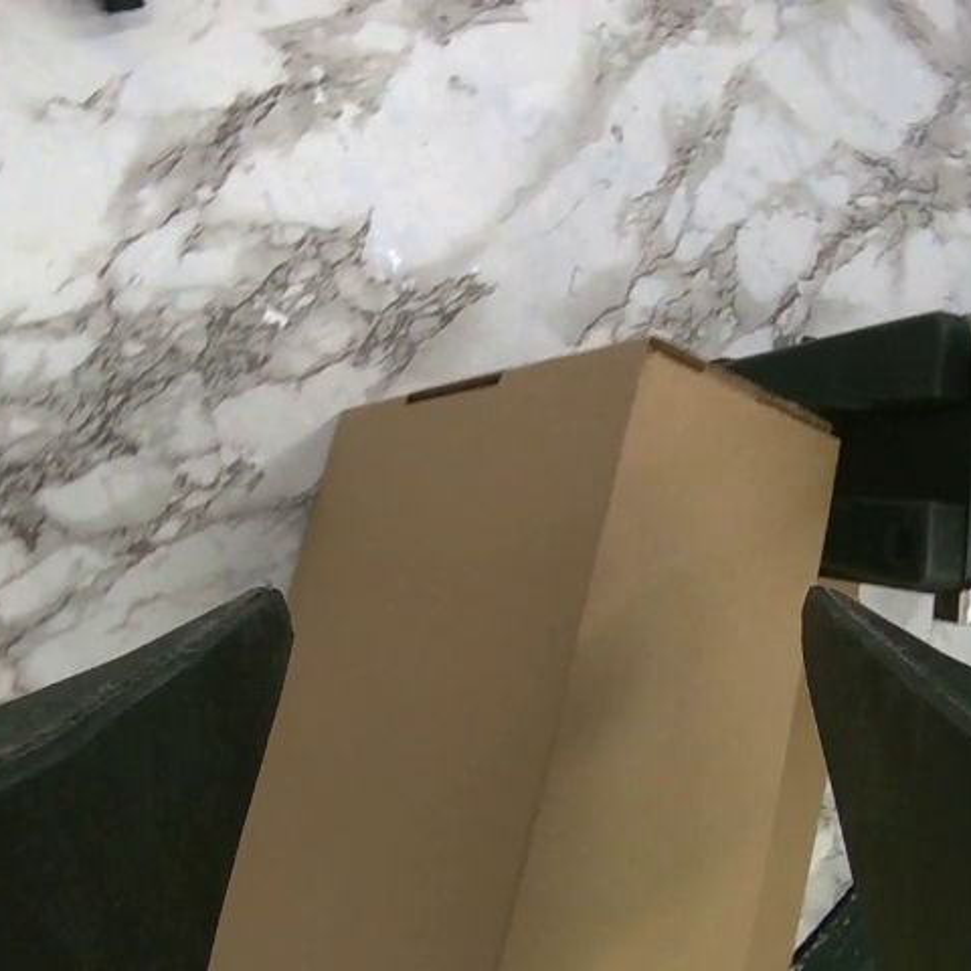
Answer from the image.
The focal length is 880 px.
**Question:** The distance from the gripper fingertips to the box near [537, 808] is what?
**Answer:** about 4.1 cm

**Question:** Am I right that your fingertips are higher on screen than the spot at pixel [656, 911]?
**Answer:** yes

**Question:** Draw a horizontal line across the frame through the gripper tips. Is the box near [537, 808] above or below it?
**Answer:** below

